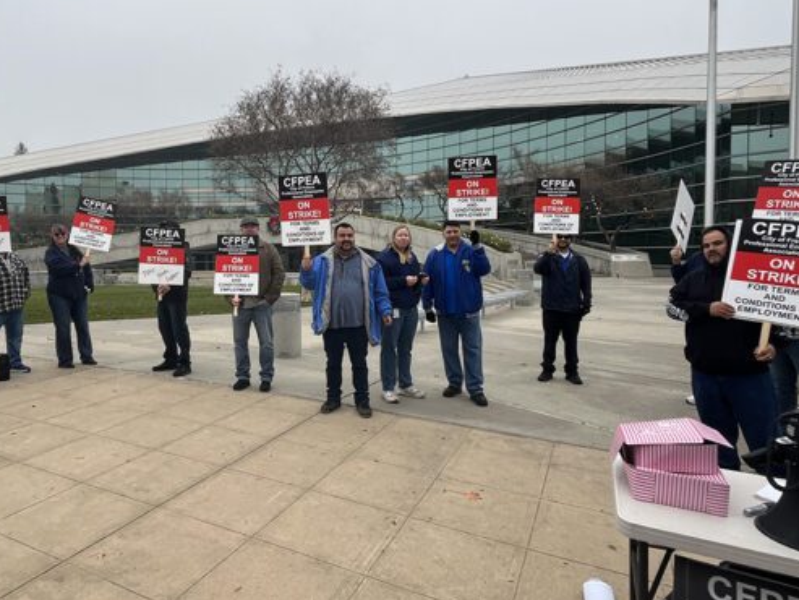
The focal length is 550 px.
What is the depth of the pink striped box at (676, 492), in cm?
197.9
